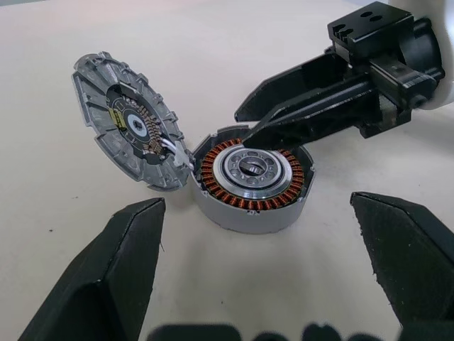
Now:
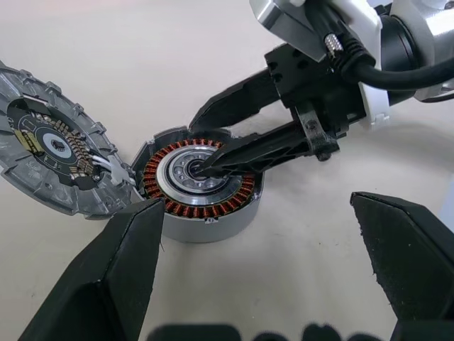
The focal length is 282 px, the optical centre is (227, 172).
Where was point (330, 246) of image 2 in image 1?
hidden
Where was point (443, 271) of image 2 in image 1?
on the gripper
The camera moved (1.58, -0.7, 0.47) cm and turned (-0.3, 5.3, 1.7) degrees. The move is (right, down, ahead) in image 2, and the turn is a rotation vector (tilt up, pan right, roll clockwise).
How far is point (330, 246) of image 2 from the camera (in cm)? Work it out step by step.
Same point in image 1: hidden, so can't triangulate
Estimated depth ≈ 19.1 cm
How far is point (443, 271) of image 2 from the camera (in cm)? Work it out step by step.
Same point in image 1: it moves with the camera, so can't triangulate
Estimated depth ≈ 6.2 cm
